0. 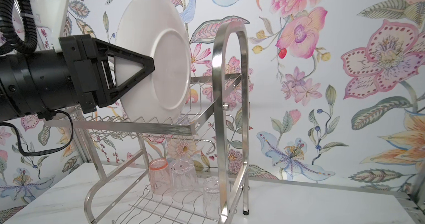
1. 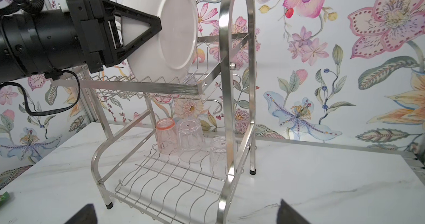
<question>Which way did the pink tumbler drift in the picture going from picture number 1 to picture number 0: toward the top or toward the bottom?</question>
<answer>Toward the bottom.</answer>
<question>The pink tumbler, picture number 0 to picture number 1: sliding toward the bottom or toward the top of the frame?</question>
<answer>Toward the top.</answer>
